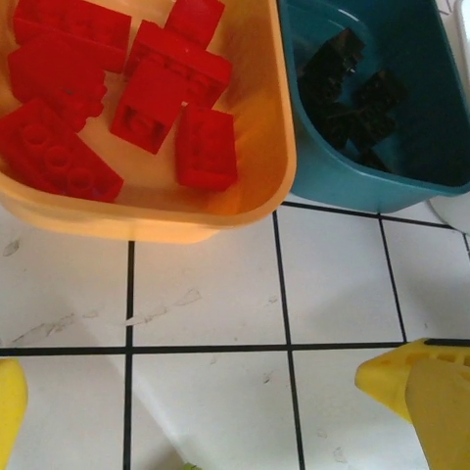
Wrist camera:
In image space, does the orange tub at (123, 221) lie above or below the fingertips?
The orange tub at (123, 221) appears above the fingertips in the frame.
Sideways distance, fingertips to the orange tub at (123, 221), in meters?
Probably 0.039m left.
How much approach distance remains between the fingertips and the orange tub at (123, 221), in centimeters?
Still 8.4cm.
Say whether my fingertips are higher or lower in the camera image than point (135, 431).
In the camera image, the fingertips appear higher than point (135, 431).
